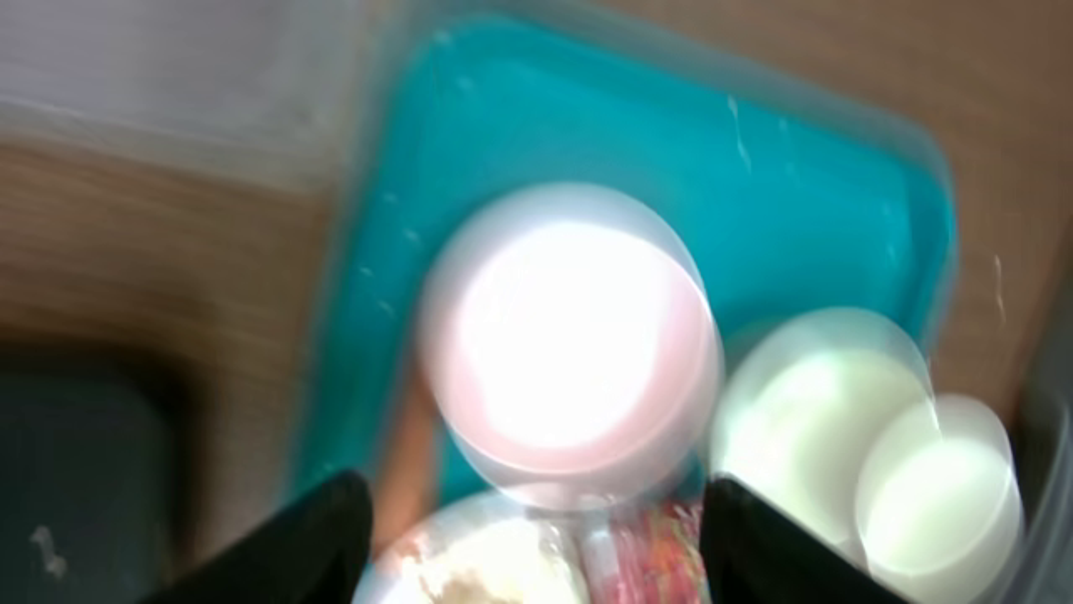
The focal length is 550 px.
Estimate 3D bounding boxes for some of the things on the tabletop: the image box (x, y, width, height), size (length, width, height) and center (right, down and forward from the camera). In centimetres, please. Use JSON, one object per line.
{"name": "clear plastic container", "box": [419, 183, 304, 327], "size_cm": [14.1, 13.5, 5.0], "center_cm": [2.2, 1.7, 24.8]}

